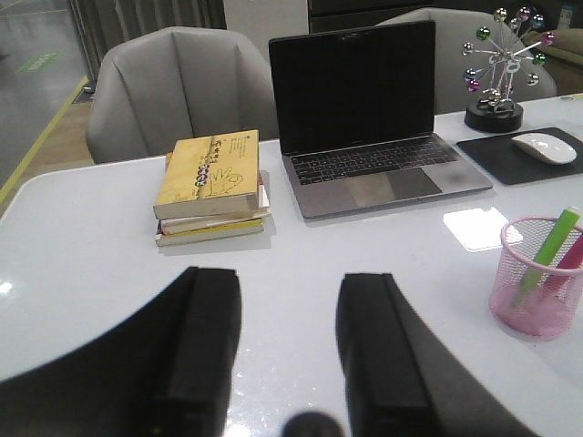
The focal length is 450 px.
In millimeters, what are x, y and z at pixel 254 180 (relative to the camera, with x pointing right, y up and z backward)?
(-54, 25, -644)

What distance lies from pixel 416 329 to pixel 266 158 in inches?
30.16

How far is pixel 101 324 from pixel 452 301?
40.7cm

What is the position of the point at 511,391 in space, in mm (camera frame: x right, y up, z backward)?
(204, -180, -420)

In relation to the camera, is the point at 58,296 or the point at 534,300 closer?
the point at 534,300

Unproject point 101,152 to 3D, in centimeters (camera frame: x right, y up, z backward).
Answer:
(-42.5, 10.2, -100.3)

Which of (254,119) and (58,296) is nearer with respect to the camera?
(58,296)

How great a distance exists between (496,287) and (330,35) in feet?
1.615

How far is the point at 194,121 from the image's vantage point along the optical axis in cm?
115.7

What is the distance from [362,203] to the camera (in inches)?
26.80

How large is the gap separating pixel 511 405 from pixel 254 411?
9.22 inches

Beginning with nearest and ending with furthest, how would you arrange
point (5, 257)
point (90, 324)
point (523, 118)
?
point (90, 324) → point (5, 257) → point (523, 118)

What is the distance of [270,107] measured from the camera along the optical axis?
3.555 ft

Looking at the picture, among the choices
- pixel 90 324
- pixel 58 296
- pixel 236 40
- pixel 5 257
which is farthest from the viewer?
pixel 236 40

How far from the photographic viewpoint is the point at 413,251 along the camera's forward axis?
592 millimetres

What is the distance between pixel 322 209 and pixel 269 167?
18.4cm

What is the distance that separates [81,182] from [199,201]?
327 millimetres

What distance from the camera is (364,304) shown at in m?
0.100

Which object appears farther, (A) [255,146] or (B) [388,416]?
(A) [255,146]

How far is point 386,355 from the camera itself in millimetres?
83

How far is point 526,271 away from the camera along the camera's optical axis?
16.82 inches

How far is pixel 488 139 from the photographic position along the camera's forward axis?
0.844 m

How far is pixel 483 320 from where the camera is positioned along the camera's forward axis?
490 millimetres
